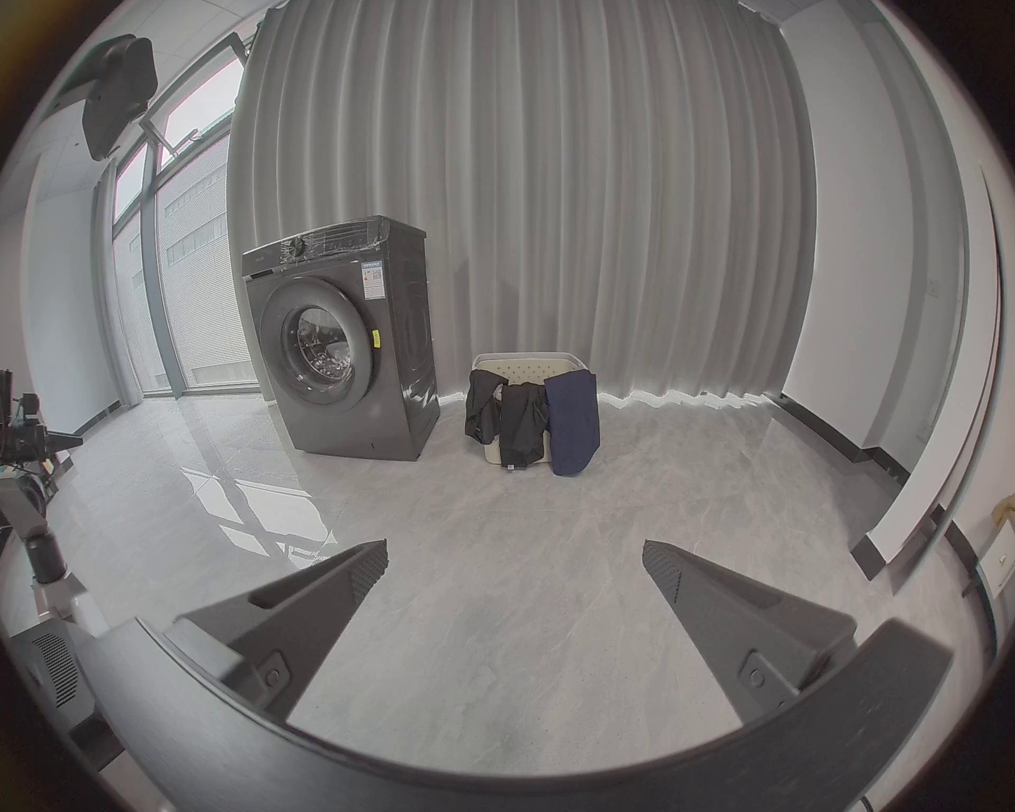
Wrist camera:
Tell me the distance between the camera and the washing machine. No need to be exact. Around 722 mm.
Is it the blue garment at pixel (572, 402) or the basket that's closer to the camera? The blue garment.
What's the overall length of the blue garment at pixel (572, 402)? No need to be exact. Around 336 mm.
